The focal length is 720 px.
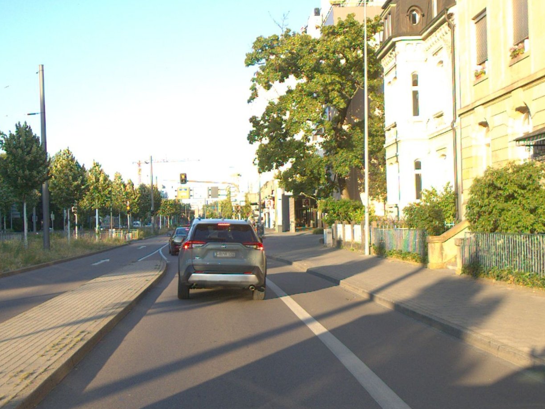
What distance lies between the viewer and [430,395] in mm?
6827

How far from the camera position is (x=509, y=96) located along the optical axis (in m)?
24.9

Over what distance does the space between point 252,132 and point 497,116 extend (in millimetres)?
21217

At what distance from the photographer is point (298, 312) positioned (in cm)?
1331

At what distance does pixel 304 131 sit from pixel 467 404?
34.6m

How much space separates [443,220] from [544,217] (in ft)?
29.6

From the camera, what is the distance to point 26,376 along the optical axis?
22.1 ft

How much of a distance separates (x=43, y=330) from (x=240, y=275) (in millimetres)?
4787

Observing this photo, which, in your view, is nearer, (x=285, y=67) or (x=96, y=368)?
(x=96, y=368)

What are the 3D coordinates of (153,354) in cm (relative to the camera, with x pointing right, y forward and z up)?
(-145, 867, -174)

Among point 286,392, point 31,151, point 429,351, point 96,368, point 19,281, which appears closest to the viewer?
point 286,392

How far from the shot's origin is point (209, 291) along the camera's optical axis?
565 inches

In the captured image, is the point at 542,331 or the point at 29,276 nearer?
the point at 542,331

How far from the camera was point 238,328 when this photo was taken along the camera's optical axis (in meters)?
11.0

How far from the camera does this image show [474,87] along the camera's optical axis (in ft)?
93.8

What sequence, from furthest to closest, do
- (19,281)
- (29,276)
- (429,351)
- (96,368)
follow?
1. (29,276)
2. (19,281)
3. (429,351)
4. (96,368)

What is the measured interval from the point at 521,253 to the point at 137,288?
876cm

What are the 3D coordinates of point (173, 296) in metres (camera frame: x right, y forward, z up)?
(-2.22, 16.02, -1.94)

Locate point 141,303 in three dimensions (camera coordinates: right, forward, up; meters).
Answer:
(-2.63, 14.25, -1.88)

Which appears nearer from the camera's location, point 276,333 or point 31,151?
point 276,333

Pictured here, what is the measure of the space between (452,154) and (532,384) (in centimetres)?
2486

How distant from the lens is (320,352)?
8976 millimetres

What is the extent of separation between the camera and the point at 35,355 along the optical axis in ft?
26.3
